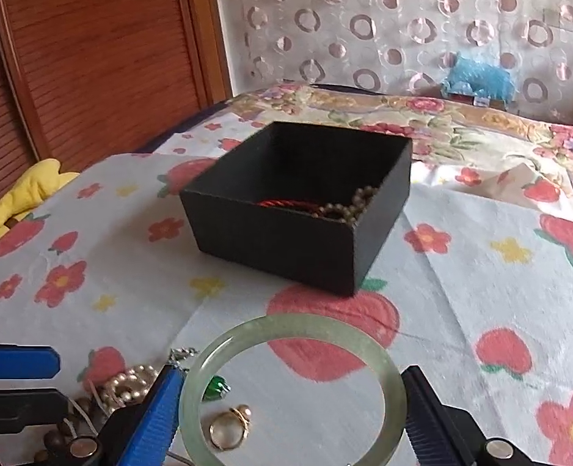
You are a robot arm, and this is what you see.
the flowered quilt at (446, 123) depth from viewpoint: 114 cm
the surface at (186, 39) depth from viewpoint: 123 cm
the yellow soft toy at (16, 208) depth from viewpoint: 58 cm
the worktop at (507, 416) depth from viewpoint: 15 cm
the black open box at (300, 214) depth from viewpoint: 21 cm
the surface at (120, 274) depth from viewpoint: 28 cm
